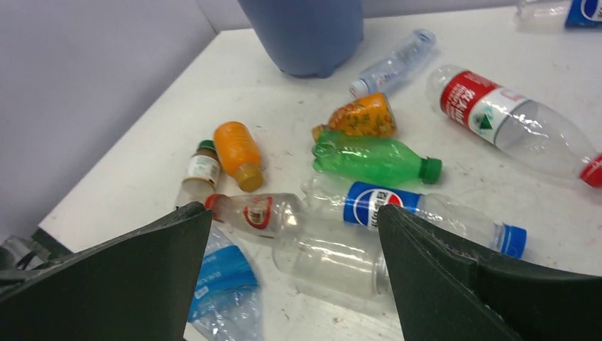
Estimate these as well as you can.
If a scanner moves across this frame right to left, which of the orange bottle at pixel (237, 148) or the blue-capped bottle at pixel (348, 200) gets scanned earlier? The blue-capped bottle.
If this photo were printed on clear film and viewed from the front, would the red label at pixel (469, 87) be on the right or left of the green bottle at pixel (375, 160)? Right.
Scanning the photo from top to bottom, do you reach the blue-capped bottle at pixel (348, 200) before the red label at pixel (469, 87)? No.
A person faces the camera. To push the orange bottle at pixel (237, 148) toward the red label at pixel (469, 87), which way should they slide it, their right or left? Left.
